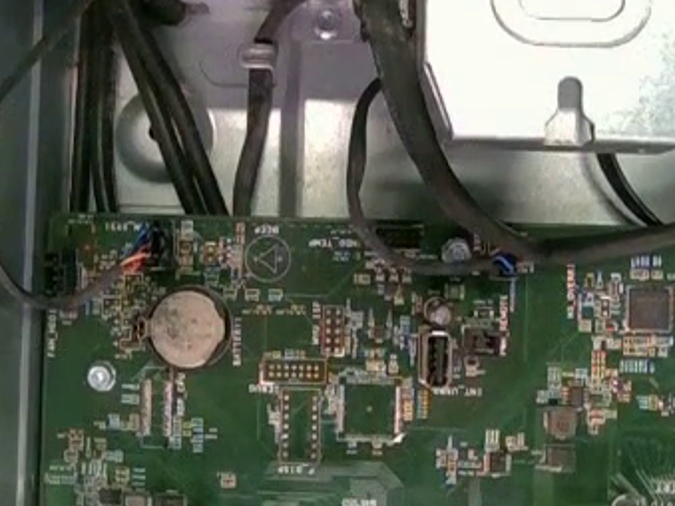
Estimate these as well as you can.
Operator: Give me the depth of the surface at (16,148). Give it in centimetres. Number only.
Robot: 19.8
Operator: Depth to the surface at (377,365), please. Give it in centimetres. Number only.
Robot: 21.1
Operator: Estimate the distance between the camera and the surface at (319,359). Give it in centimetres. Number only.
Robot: 21.2
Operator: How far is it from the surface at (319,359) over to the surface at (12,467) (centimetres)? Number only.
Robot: 8.4
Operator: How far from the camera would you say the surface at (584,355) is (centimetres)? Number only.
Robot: 21.0
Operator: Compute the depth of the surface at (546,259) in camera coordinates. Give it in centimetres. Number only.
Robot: 19.5
